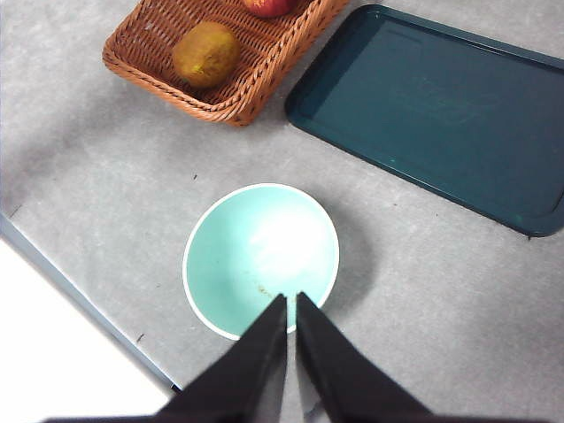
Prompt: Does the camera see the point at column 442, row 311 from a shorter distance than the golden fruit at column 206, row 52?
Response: yes

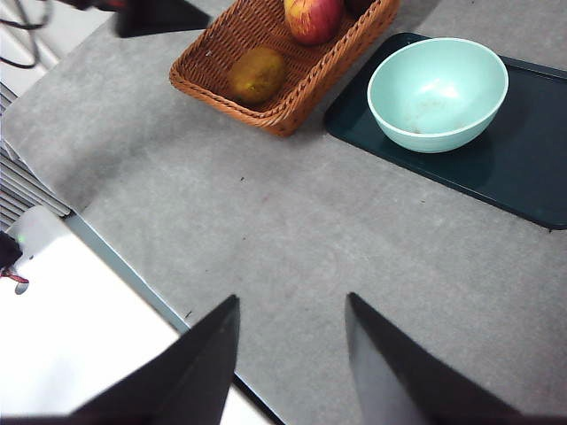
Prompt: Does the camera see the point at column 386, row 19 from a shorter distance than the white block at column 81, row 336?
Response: no

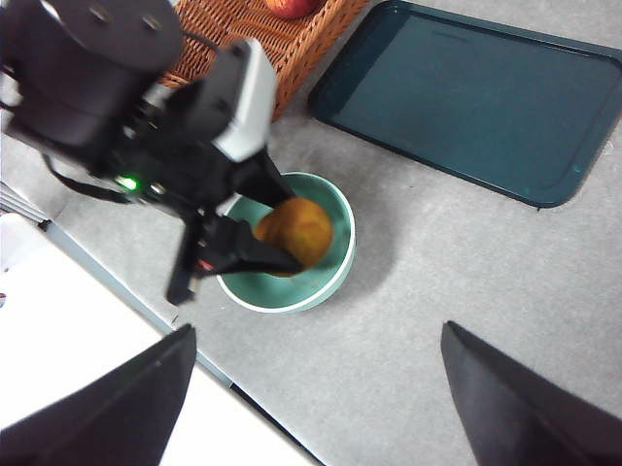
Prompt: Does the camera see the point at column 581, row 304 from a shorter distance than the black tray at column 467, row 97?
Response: yes

